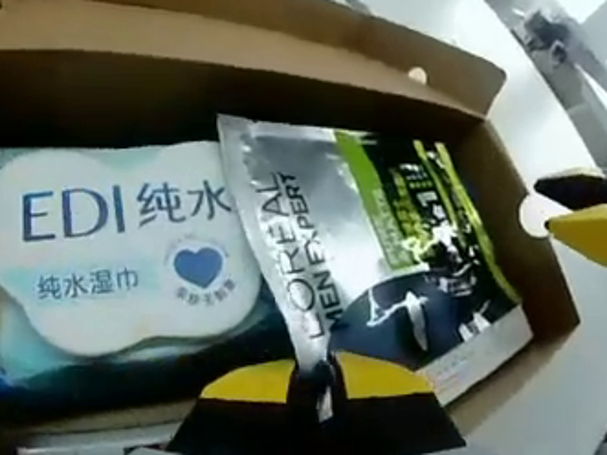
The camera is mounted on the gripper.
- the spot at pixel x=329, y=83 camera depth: 165 mm
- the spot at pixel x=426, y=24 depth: 516 mm
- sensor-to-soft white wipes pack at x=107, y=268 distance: 112 mm
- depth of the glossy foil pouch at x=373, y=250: 163 mm
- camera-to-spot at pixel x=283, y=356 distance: 131 mm
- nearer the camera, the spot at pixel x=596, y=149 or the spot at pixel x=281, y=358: the spot at pixel x=281, y=358
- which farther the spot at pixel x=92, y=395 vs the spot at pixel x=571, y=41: the spot at pixel x=571, y=41
